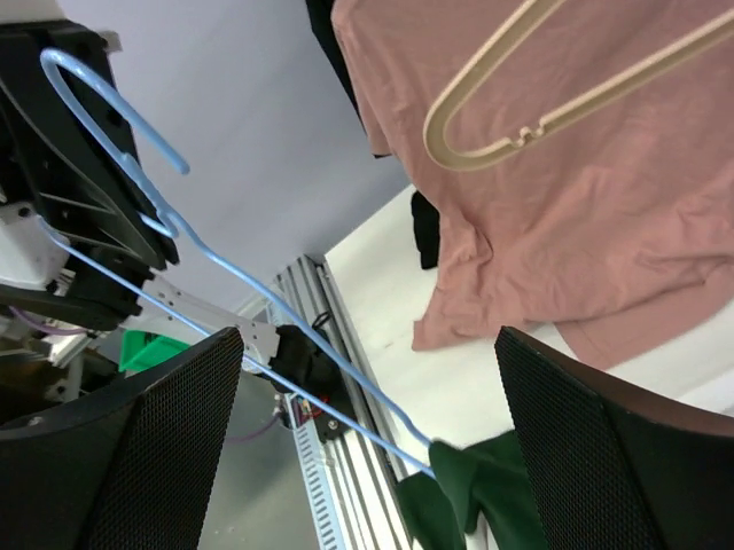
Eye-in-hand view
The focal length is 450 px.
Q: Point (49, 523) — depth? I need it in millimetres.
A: Point (49, 523) sits about 64 mm away.
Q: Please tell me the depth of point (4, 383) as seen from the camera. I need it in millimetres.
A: Depth: 2525 mm.
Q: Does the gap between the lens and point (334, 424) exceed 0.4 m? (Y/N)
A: Y
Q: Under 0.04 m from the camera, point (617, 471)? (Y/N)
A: N
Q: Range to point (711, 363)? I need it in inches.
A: That's 18.3 in.
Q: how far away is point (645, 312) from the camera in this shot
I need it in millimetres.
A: Approximately 521 mm.
